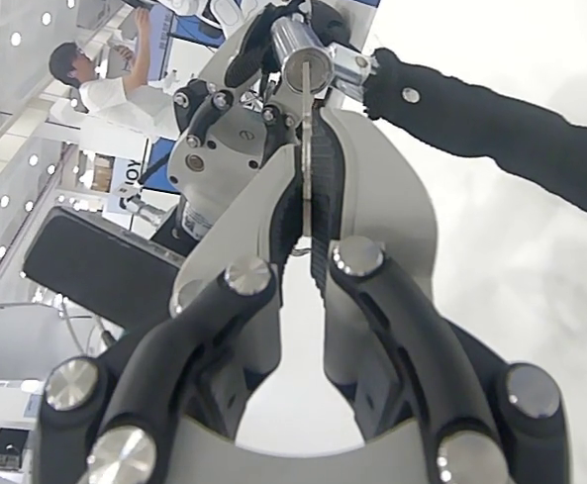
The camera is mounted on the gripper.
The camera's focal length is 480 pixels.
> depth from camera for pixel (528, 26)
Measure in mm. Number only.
381
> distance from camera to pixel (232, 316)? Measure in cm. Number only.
8.4
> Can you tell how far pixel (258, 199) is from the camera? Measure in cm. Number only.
10.8
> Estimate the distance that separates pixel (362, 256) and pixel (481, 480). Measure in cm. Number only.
3.8
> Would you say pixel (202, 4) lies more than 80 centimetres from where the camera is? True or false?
True.
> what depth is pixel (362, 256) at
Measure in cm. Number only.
8.9
